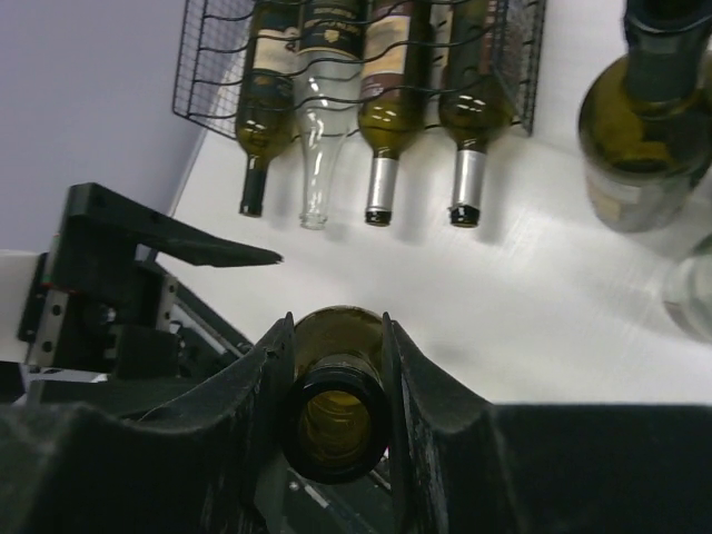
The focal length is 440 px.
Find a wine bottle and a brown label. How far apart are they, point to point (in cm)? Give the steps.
Wine bottle: at (396, 69), depth ~ 43.0 cm
Brown label: at (389, 28), depth ~ 43.5 cm
Difference across the image ~ 4.5 cm
Depth difference = 43.5 - 43.0 = 0.5 cm
Total distance = sqrt(difference across the image**2 + depth difference**2) = sqrt(4.5**2 + 0.5**2) = 4.5 cm
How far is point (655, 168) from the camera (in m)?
0.222
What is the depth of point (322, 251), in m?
0.559
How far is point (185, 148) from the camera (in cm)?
73.9
